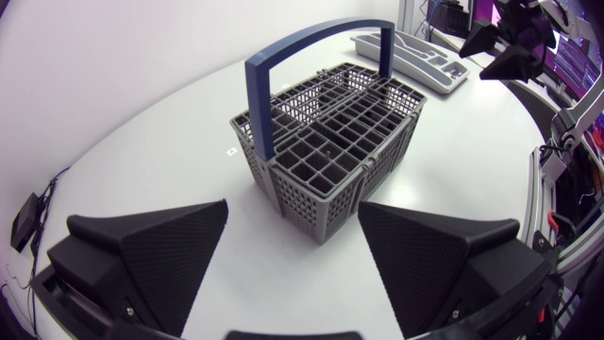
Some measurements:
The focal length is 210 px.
> Depth difference? the surface at (329, 265) vs. the cutlery basket at (329, 142). (in millimetres) Roughly is fine.
32
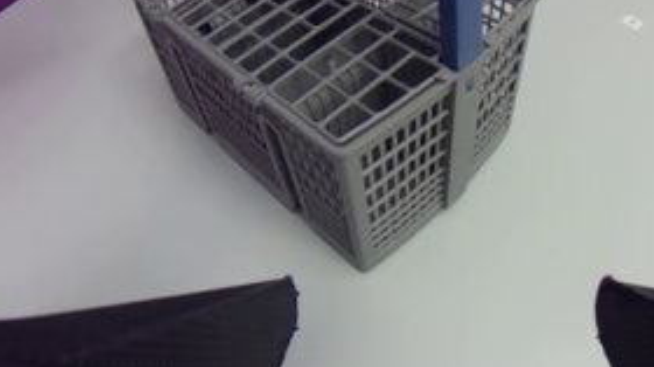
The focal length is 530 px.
> Depth difference? the surface at (71, 111) vs. the basket at (321, 57). (in millimetres) Roughly is fine.
193
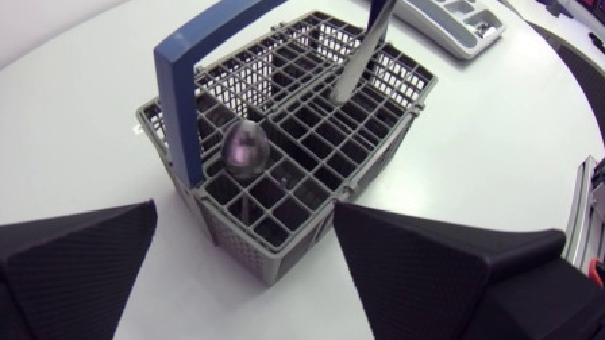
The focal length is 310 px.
> Depth difference? the surface at (503, 104) vs. the blue handle at (230, 30). (in millimetres) Roughly is fine.
320
